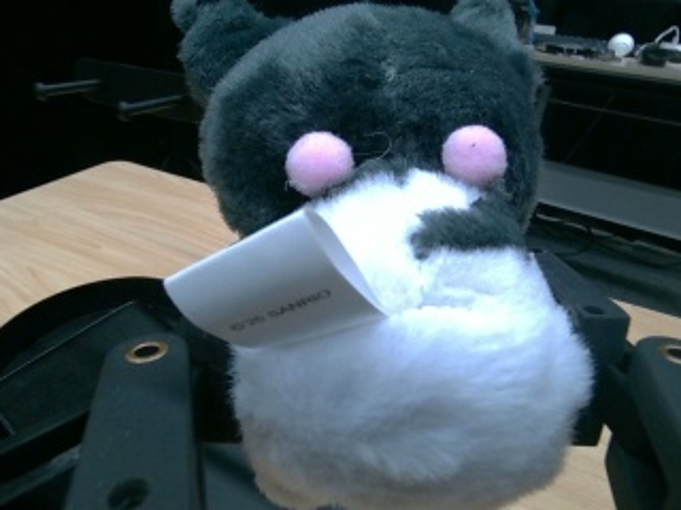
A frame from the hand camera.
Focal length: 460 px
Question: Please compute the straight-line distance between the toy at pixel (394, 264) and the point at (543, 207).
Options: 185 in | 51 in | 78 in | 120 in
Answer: 78 in

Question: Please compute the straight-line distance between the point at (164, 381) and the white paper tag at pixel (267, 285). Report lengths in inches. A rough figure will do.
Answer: 1 in

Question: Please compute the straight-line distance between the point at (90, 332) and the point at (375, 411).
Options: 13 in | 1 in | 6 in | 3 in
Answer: 13 in

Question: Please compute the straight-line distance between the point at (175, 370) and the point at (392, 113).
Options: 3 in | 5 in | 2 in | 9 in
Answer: 2 in

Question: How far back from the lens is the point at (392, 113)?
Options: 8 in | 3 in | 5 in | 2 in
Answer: 3 in

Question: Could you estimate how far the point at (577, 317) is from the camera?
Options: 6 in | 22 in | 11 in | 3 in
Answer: 3 in

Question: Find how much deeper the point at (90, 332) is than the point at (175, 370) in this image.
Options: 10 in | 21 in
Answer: 10 in

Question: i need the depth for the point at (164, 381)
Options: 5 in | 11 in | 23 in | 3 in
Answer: 3 in

